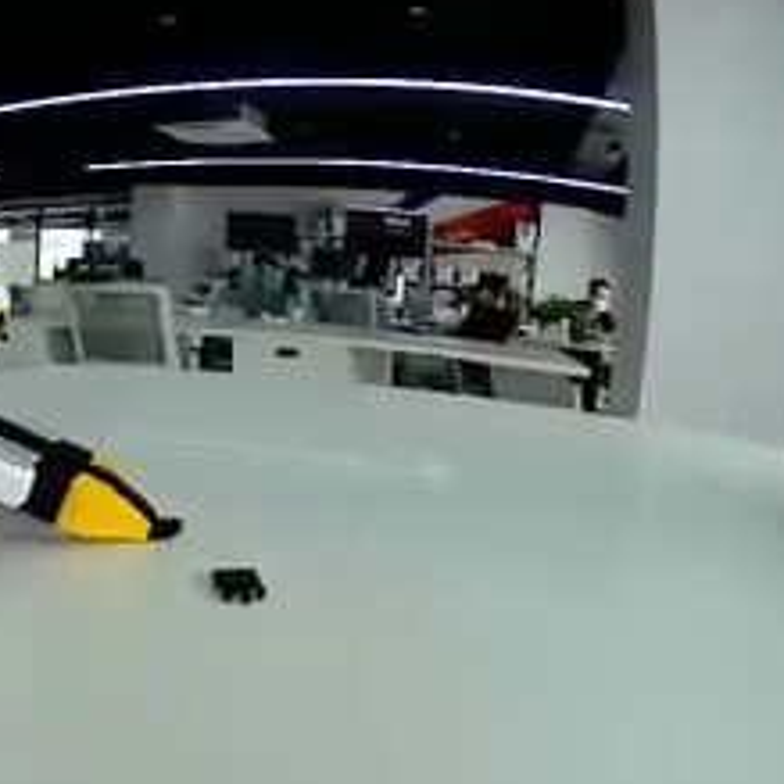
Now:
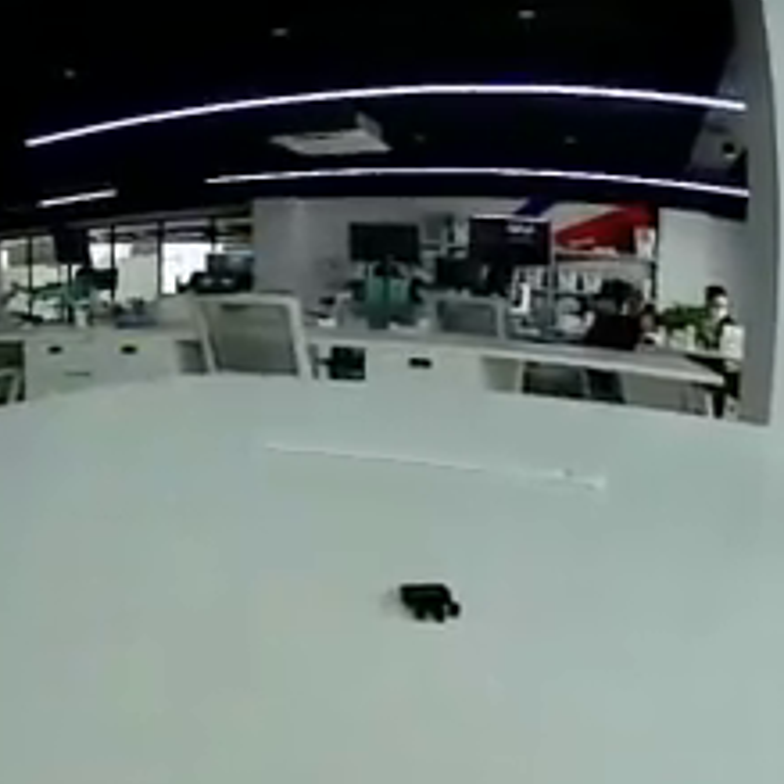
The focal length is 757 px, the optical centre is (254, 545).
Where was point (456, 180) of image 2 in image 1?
[336, 172]
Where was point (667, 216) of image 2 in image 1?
[548, 212]
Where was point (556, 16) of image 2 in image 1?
[448, 14]
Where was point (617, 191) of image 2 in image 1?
[499, 186]
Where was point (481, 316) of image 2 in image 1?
[355, 307]
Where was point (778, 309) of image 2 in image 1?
[650, 304]
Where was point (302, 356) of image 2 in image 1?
[170, 345]
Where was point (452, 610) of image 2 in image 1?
[270, 592]
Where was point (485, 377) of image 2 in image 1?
[353, 368]
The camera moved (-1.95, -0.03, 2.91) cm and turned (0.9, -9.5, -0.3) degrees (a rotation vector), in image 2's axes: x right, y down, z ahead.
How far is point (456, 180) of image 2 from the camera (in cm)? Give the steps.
Same point in image 1: (336, 172)
Lens distortion: too large to triangulate
Depth by eye ≈ 510.2 cm
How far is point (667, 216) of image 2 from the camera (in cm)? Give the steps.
Same point in image 1: (548, 212)
Lens distortion: too large to triangulate
Depth by eye ≈ 453.6 cm
